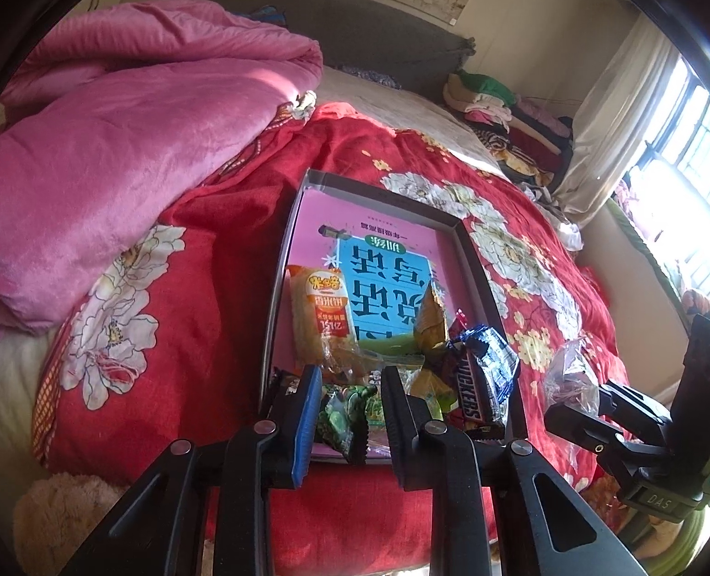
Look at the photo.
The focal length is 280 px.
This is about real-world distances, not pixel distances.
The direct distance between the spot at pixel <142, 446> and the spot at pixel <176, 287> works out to fourteen centimetres.
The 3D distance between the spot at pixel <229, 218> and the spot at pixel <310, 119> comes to thirty-eight centimetres.
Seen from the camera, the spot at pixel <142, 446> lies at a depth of twelve centimetres.
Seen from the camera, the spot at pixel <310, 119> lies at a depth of fifty-one centimetres.
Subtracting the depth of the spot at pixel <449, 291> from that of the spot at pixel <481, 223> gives thirteen centimetres.
